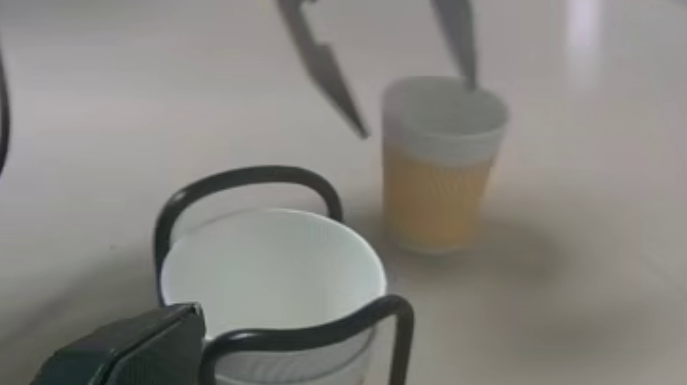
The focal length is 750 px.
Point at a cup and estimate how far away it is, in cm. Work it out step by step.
Location: (422, 183)
Edges: (384, 165), (492, 165)
Span in the image = 492 - 384 = 108 px
Actual span: about 5.8 cm
Distance = focal length * actual span / span in the image = 750 * 5.8 / 108 = 40.3 cm
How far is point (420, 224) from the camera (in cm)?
42.3
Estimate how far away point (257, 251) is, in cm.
26.7
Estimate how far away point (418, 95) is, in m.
0.418
